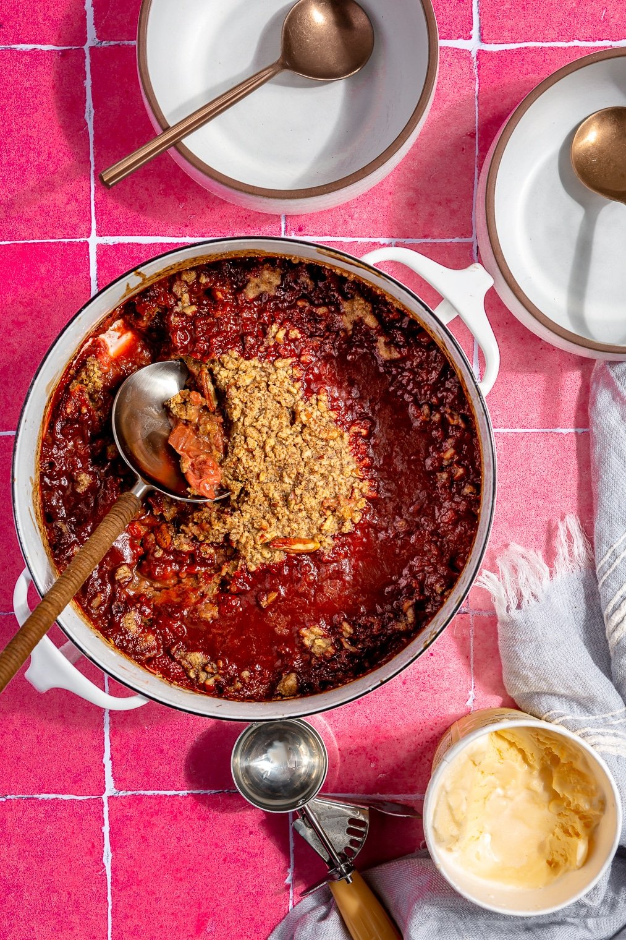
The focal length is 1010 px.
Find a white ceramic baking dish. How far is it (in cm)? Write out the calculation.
Pixel: (61, 354)
Opposite edges: (27, 674), (474, 264)
Apparent size = sqrt((474 - 27)**2 + (674 - 264)**2) = 607 px
Actual size ~ 34.3 cm
Depth = focal length * actual size / apparent size = 1010 * 34.3 / 607 = 57.1 cm
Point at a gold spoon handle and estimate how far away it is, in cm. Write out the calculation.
Pixel: (188, 126)
Opposite edges: (102, 180), (282, 64)
Apparent size = sqrt((282 - 102)**2 + (180 - 64)**2) = 214 px
Actual size ~ 12.0 cm
Depth = focal length * actual size / apparent size = 1010 * 12.0 / 214 = 56.6 cm
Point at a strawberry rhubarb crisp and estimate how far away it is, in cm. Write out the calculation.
Pixel: (288, 474)
Opposite edges: (258, 699), (280, 260)
Apparent size = sqrt((280 - 258)**2 + (699 - 260)**2) = 440 px
Actual size ~ 26.3 cm
Depth = focal length * actual size / apparent size = 1010 * 26.3 / 440 = 60.4 cm
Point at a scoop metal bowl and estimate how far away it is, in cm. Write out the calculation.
Pixel: (279, 764)
Opposite edges: (233, 778), (326, 751)
Apparent size = sqrt((326 - 233)**2 + (778 - 751)**2) = 97 px
Actual size ~ 6.0 cm
Depth = focal length * actual size / apparent size = 1010 * 6.0 / 97 = 62.5 cm
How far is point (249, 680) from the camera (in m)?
0.608
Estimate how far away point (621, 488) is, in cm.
62.4
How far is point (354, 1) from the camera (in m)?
0.622
